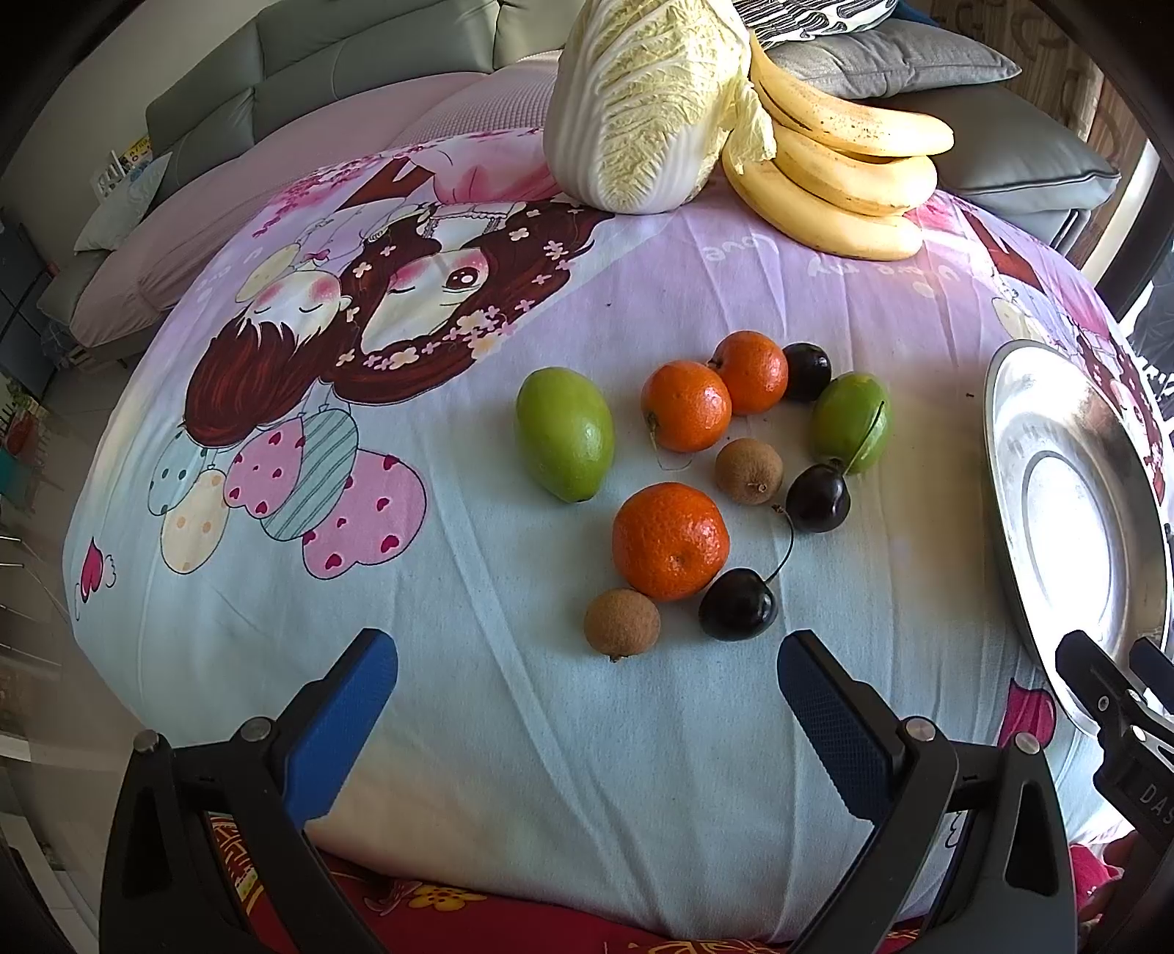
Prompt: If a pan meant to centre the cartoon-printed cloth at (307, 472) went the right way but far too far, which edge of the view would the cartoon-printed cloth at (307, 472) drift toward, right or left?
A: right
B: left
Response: A

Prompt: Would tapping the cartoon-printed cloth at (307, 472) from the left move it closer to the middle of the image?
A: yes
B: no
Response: A

